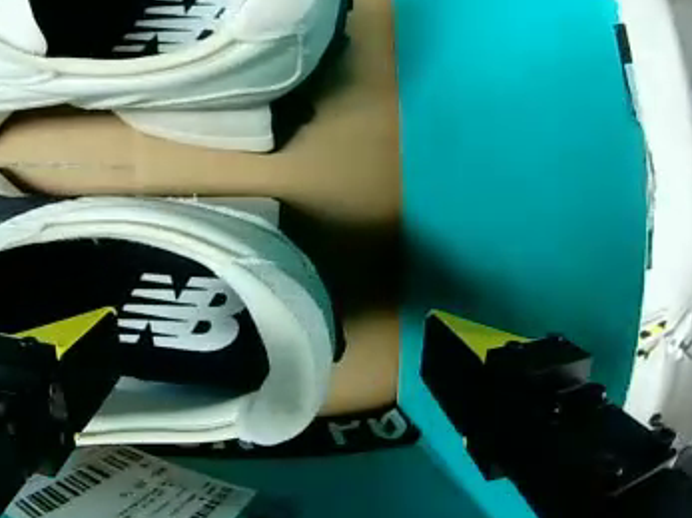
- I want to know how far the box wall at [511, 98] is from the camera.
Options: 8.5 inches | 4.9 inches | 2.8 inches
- 4.9 inches
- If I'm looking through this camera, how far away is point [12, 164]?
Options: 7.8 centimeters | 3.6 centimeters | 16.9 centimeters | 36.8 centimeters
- 16.9 centimeters
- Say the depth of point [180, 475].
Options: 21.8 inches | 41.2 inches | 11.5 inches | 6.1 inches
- 6.1 inches
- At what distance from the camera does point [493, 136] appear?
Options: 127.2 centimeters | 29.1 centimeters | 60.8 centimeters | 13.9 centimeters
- 13.9 centimeters
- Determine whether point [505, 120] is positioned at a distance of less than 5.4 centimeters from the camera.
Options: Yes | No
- No
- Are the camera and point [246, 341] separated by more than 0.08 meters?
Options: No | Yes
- Yes
